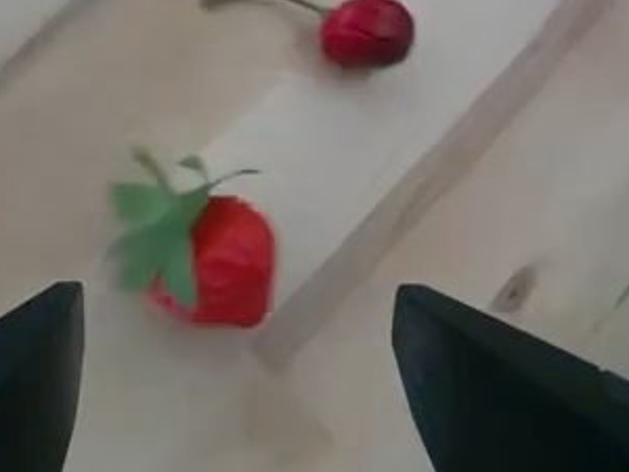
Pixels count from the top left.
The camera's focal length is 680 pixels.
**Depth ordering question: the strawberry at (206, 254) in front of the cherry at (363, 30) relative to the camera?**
Yes.

